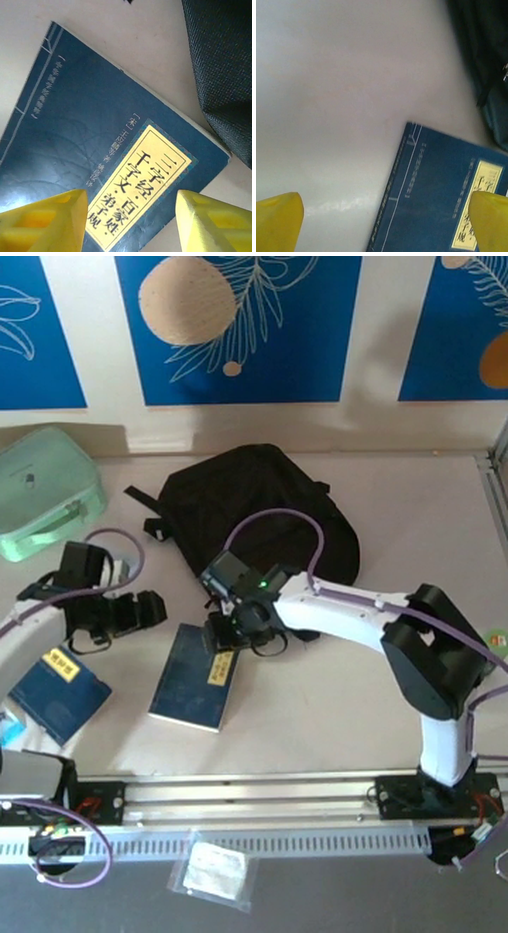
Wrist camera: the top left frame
Q: hmm, the dark blue yellow-labelled book seen at (x=104, y=152)... left of my hand or right?
A: I'd say left.
Q: Along the line the hand is pointing, how far ahead of the fingertips does the dark blue yellow-labelled book seen at (x=104, y=152) lie? Give it in centimetres.
A: Roughly 4 cm ahead of the tips.
